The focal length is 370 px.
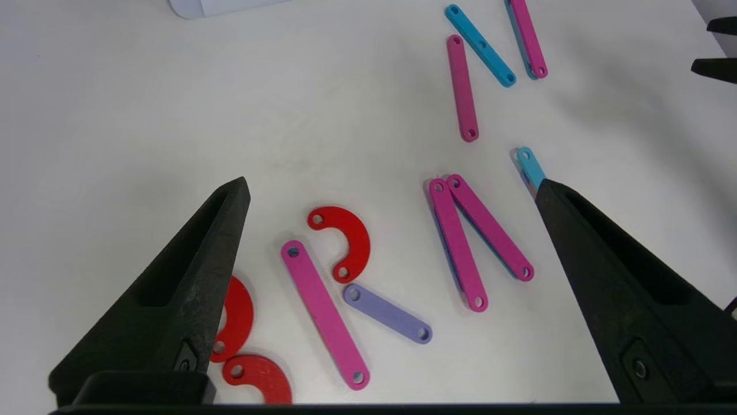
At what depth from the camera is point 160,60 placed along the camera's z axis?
1.054 feet

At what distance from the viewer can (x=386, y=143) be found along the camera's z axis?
0.364 m

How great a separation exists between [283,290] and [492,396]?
0.688 feet

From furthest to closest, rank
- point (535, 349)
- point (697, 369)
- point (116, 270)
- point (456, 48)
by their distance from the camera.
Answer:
point (456, 48) → point (535, 349) → point (116, 270) → point (697, 369)

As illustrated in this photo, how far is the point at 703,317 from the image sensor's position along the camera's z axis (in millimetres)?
72

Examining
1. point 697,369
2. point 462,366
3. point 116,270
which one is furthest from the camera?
point 462,366

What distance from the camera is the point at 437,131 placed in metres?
0.385

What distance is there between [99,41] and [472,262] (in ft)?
1.242

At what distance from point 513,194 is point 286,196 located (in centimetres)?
23.7

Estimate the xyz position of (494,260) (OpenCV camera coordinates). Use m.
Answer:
(0.128, 0.055, 0.366)

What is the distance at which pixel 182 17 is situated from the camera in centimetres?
33.7

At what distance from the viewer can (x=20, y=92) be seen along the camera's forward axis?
28.4 cm

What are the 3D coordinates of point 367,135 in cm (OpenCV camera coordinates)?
(0.3, -6.7, 36.1)

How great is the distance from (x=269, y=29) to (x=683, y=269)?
21.15 inches

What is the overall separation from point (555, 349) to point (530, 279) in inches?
2.82

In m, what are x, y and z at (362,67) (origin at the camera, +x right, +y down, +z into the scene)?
(-0.002, -0.140, 0.379)

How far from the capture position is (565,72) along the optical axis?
465 mm

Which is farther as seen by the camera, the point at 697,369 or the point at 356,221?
the point at 356,221

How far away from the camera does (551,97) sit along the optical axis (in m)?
0.446

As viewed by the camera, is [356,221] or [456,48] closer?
[356,221]

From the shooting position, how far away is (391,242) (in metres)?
0.340

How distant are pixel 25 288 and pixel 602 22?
0.698 metres

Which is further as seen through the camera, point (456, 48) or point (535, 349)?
point (456, 48)
